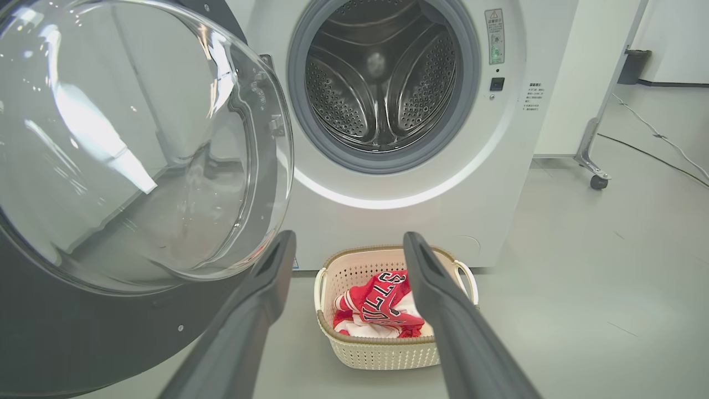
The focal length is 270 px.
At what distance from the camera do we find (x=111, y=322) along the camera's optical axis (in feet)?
0.720

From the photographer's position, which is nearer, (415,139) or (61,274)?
(61,274)

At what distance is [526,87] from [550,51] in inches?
2.32

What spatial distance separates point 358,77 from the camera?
785 millimetres

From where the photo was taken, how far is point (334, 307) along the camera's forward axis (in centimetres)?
55.4

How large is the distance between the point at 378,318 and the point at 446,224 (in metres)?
0.252

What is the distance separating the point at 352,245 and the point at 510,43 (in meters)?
0.490

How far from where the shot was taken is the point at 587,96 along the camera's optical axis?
3.141 feet

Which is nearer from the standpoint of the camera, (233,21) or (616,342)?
(233,21)

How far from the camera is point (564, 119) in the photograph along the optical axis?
3.342 ft

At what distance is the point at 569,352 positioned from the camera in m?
0.510

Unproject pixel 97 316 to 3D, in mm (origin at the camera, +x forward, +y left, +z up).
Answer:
(208, 204, -95)

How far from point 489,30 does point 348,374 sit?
2.071 ft

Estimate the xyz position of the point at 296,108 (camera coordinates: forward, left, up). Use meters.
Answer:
(0.488, 0.103, 0.156)

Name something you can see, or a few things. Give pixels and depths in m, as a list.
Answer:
- drum (382, 77): 0.782 m

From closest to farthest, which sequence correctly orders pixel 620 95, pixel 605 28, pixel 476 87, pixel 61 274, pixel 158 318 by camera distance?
pixel 61 274
pixel 158 318
pixel 476 87
pixel 605 28
pixel 620 95

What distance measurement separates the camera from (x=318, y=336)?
57.3 cm

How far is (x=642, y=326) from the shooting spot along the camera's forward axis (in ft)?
1.777
